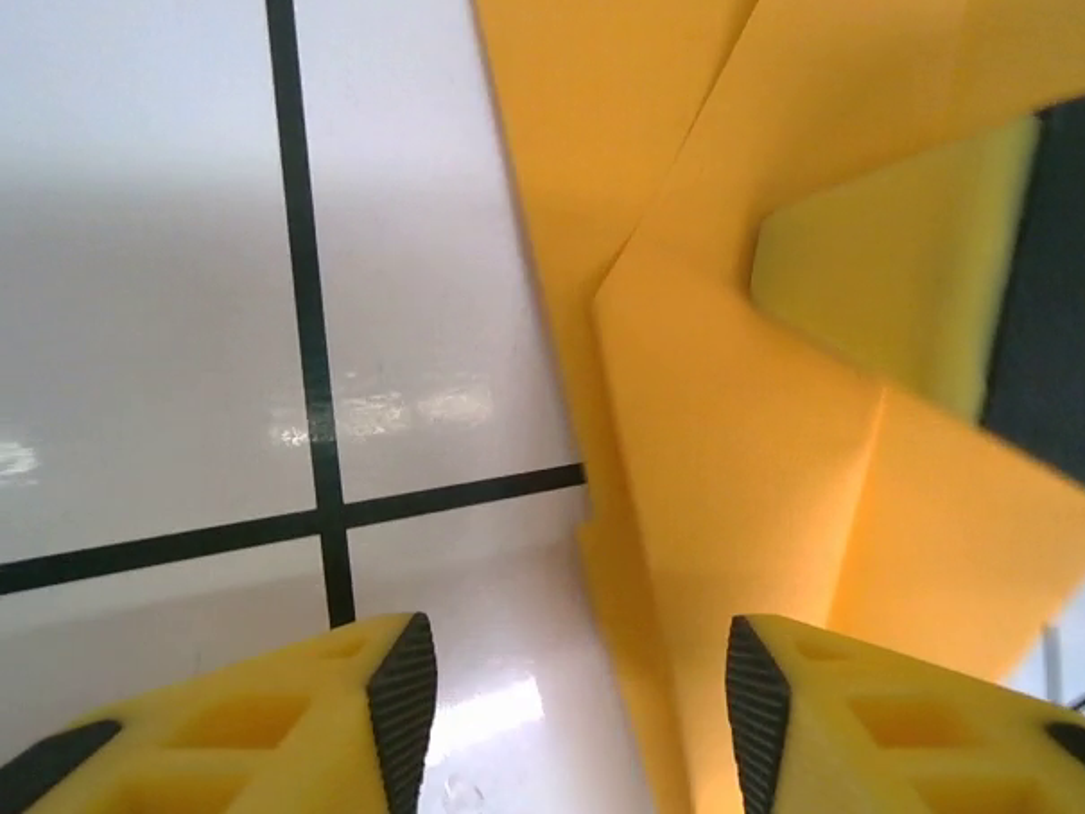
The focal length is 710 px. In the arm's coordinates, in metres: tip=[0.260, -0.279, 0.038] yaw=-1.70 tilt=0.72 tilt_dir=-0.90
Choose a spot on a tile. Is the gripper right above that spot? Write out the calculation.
Tile: at (449, 400)
Going straight down, the gripper lands at: (477, 591)
Error right in the image ~ -0.005 m
Error up in the image ~ 0.033 m
Image right, in the arm's axes = (cos(yaw), sin(yaw)) = (cos(-1.70), sin(-1.70)) = (-0.129, -0.992)
Image up, in the arm's axes = (-sin(yaw), cos(yaw)) = (0.992, -0.129)
Move = error right * image right + error up * image up = -0.005 * (-0.129, -0.992) + 0.033 * (0.992, -0.129) = (0.033, 0.001) m
Goal = tip + move = (0.260, -0.279) + (0.033, 0.001) = (0.293, -0.278) m
Distance to move = sqrt(0.033**2 + 0.001**2) = 0.033 m
Lined up (within 0.02 m)? 0.033 >= 0.02, so no
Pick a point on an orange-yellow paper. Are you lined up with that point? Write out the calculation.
Orange-yellow paper: at (684, 526)
Going straight down, the gripper lands at: (477, 591)
Error right in the image ~ 0.039 m
Error up in the image ~ 0.009 m
Image right, in the arm's axes = (cos(yaw), sin(yaw)) = (cos(-1.70), sin(-1.70)) = (-0.129, -0.992)
Image up, in the arm's axes = (-sin(yaw), cos(yaw)) = (0.992, -0.129)
Move = error right * image right + error up * image up = 0.039 * (-0.129, -0.992) + 0.009 * (0.992, -0.129) = (0.004, -0.040) m
Goal = tip + move = (0.260, -0.279) + (0.004, -0.040) = (0.264, -0.319) m
Distance to move = sqrt(0.004**2 + (-0.040)**2) = 0.040 m
Lined up (within 0.02 m)? 0.040 >= 0.02, so no
